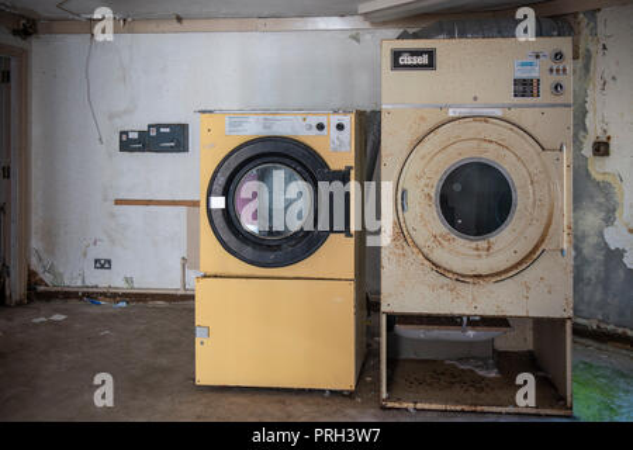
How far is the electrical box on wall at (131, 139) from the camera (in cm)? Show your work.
Endpoints: (118, 141), (146, 141)
Physical span ≈ 23.9 cm
Apparent span = 146 - 118 = 28 px
Focal length ≈ 500 px
Distance = focal length · physical span / apparent span = 500 · 23.9 / 28 = 426.8 cm
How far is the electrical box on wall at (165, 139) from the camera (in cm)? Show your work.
Endpoints: (146, 138), (189, 138)
Physical span ≈ 36.0 cm
Apparent span = 189 - 146 = 43 px
Distance = focal length · physical span / apparent span = 500 · 36.0 / 43 = 418.6 cm
